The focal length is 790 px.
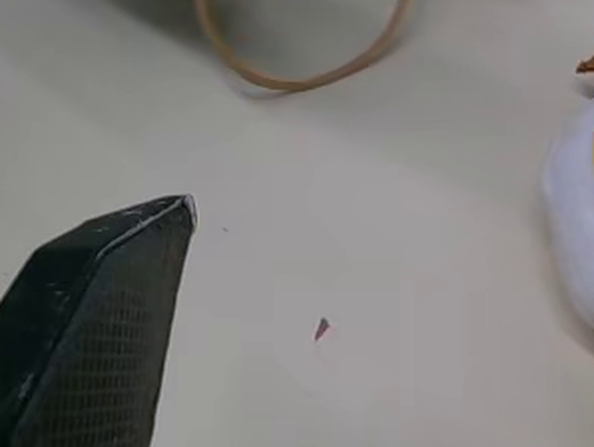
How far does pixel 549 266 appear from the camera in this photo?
0.23m

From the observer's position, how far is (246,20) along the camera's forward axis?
0.998 feet

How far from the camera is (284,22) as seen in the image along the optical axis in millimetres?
302

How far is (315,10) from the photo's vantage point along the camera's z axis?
30.3cm

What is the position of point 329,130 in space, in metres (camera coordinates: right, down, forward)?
(0.011, -0.032, 0.270)

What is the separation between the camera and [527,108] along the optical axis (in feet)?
0.87

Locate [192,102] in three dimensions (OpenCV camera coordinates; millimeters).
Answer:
(-38, -44, 286)

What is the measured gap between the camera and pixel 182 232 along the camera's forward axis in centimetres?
10.2

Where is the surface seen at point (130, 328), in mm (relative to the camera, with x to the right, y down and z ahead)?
(-17, 10, 84)

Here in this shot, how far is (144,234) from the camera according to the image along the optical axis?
0.09 metres

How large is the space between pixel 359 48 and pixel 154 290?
215 millimetres

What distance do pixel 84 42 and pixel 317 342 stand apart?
0.16m

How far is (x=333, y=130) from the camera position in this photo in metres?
0.27

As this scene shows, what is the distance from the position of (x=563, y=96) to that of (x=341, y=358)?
0.399 feet

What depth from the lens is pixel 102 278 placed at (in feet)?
0.25
